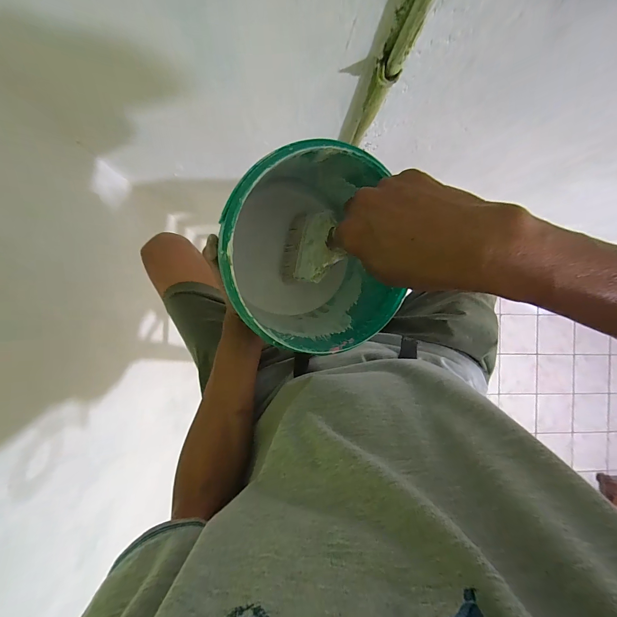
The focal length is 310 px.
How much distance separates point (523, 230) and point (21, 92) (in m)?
0.653

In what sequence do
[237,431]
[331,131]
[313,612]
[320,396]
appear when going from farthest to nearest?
1. [331,131]
2. [237,431]
3. [320,396]
4. [313,612]

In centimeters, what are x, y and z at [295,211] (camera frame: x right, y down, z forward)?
(-1.5, -11.4, 36.3)

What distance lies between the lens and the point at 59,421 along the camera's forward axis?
0.586m

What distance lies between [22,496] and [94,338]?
12.64 inches

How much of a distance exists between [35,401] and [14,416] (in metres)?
0.049

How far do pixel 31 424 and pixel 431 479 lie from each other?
63.2 centimetres

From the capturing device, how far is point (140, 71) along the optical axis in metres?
0.562

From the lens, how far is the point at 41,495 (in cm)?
55.0

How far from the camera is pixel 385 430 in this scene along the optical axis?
11.00 inches

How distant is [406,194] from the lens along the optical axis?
0.643 ft

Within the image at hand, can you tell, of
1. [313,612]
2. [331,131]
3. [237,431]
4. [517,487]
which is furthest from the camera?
[331,131]

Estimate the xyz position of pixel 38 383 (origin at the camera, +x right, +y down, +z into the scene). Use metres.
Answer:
(-0.479, 0.133, 0.549)

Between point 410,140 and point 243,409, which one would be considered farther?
point 410,140

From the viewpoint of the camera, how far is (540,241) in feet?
0.555

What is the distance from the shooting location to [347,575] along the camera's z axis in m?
0.183

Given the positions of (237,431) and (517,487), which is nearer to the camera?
(517,487)

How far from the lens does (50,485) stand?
0.571m

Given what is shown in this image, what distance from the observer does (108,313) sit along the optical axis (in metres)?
0.767

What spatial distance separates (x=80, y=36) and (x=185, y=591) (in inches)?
28.00

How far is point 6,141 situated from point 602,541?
29.35 inches

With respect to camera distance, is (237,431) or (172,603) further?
(237,431)

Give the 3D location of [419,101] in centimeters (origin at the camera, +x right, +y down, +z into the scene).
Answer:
(15.9, -29.5, 44.2)
